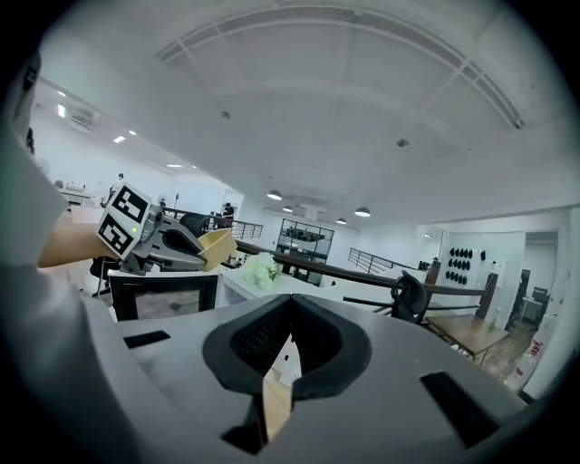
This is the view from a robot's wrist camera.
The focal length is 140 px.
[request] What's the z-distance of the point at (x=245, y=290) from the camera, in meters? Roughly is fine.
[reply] Approximately 0.41 m.
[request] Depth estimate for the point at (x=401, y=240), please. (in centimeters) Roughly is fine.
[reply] Approximately 397 cm.
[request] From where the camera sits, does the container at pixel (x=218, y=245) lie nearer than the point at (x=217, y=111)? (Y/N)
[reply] Y
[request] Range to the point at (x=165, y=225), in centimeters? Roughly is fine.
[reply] Around 21 cm.
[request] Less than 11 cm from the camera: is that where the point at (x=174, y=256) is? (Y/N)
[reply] N
